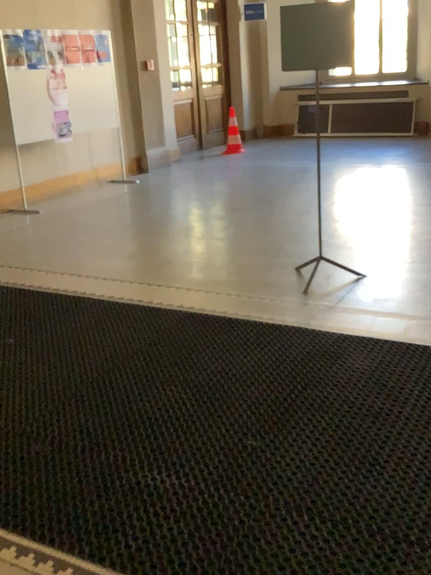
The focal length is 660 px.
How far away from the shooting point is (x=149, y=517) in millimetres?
2349

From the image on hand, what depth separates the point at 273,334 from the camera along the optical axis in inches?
148

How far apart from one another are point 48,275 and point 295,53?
2415mm

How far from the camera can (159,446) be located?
276cm

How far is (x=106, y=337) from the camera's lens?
152 inches

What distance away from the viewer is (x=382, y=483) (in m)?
2.44

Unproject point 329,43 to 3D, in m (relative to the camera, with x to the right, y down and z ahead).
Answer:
(0.72, -1.53, 4.07)

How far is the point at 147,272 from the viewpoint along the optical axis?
493 centimetres

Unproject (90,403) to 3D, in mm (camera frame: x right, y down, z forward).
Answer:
(-577, 533, 3138)

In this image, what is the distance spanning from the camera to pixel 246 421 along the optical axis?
290cm

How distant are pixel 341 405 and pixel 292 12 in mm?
2543

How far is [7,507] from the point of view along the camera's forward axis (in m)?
2.44

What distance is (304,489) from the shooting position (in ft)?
8.00

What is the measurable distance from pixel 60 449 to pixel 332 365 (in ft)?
4.51

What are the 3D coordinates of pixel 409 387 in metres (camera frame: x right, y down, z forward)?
(0.90, 0.46, 3.08)

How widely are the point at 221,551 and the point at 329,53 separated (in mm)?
3093
